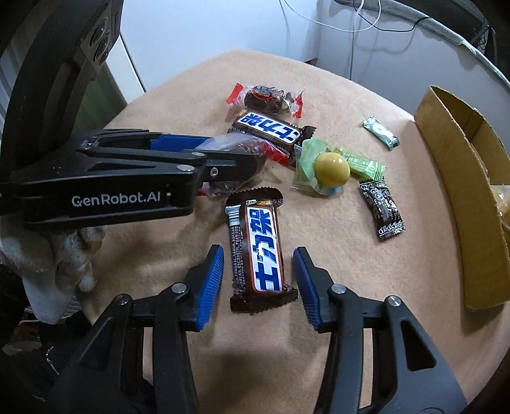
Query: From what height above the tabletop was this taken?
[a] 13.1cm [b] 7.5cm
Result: [a] 13.1cm
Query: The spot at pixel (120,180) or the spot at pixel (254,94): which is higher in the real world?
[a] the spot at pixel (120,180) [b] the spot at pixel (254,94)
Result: [a] the spot at pixel (120,180)
